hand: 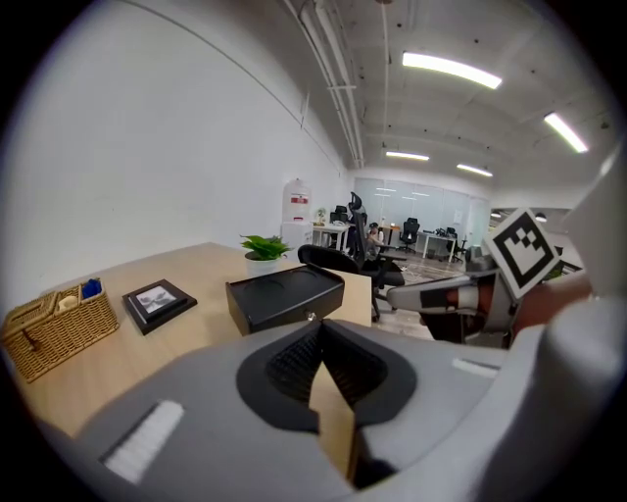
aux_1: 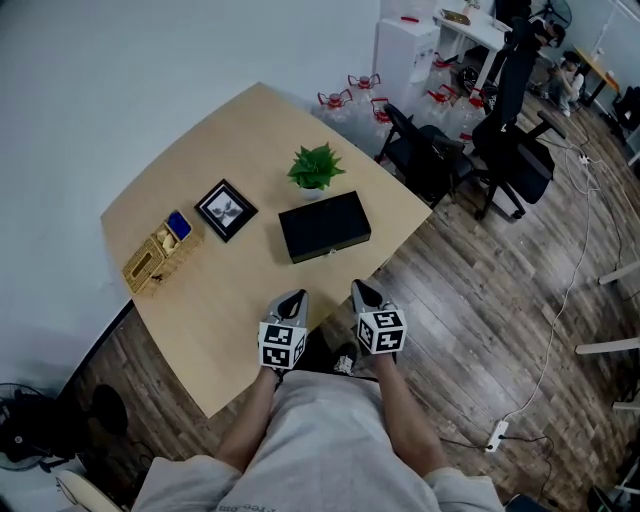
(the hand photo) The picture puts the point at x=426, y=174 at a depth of 3.711 meters.
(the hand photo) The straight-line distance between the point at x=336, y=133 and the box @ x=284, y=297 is 3.960 meters.
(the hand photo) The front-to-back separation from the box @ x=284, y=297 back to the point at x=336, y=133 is 2.670 meters.
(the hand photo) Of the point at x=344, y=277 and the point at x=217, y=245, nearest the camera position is the point at x=344, y=277.
